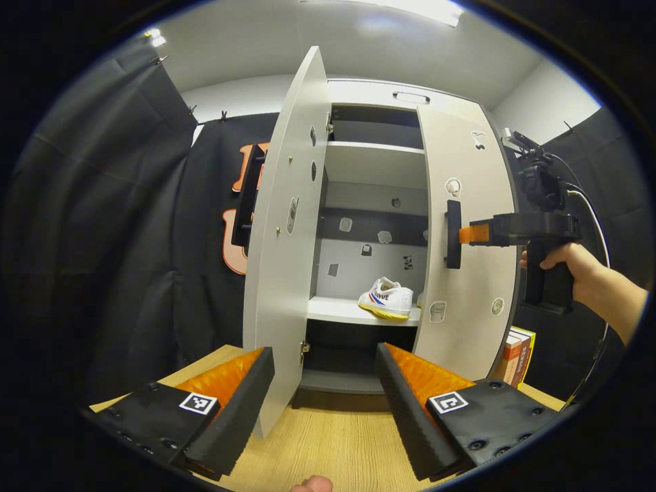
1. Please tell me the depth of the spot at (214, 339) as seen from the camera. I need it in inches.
I'd say 38.6 in.
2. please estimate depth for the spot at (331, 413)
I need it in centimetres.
44.8 cm or so.
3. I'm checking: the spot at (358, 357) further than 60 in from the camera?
No
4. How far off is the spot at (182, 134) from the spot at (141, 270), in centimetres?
84.2 cm
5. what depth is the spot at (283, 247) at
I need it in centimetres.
Depth: 26.7 cm.
